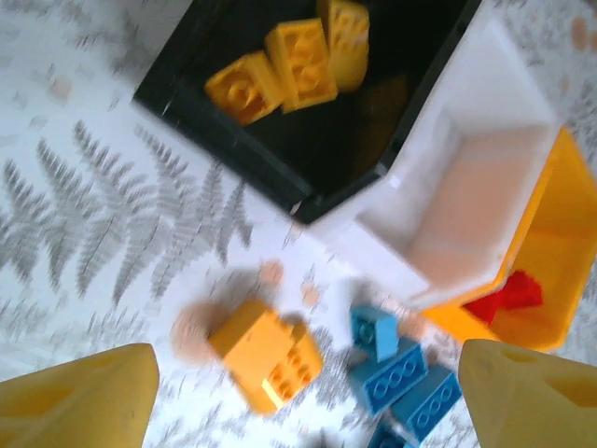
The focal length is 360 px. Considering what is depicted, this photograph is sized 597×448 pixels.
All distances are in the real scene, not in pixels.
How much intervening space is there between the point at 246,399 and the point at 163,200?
0.144 meters

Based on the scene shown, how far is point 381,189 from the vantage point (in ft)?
0.664

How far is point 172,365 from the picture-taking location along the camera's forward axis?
22.4 centimetres

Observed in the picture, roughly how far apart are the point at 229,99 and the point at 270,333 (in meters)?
0.142

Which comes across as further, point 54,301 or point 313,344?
point 313,344

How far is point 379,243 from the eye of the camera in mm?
243

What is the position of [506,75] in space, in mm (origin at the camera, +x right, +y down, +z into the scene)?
(150, -110, 264)

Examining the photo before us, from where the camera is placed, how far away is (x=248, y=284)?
0.806ft

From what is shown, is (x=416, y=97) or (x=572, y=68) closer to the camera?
(x=416, y=97)

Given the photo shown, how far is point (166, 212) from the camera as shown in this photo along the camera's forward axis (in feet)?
0.712

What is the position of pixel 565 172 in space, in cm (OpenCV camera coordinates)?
(23.2, -4.6, 31.5)

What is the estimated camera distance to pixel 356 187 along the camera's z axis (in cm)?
20.0

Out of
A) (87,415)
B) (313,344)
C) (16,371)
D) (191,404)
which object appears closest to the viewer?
(87,415)

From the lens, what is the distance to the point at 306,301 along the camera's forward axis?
269 mm

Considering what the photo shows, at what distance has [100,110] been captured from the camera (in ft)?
0.645

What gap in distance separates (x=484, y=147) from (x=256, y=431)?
0.934ft

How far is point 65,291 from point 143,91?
0.115 metres

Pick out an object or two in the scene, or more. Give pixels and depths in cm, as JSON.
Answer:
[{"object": "white bin", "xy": [466, 187], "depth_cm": 29.2}, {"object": "black bin", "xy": [364, 131], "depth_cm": 22.4}]
